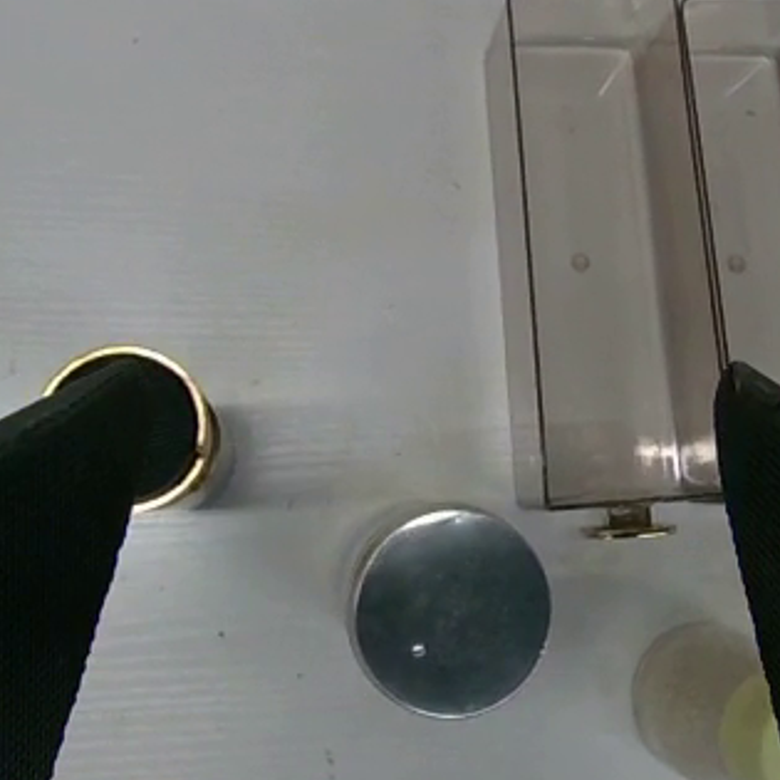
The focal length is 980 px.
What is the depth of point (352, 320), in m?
0.44
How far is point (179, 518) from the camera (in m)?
0.41
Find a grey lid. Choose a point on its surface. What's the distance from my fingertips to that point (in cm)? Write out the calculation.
Where the fingertips would meet: at (425, 375), depth: about 14.9 cm
Grey lid: at (451, 605), depth: about 27.1 cm
Ahead = object depth - fingertip depth = 27.1 - 14.9 = 12.2 cm
Right of the fingertips: about 0.2 cm
Down from the fingertips: about 7.8 cm
Straight-line distance = sqrt(ahead^2 + right^2 + down^2) = sqrt(12.2^2 + 0.2^2 + 7.8^2) = 14.5 cm
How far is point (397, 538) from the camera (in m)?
0.27
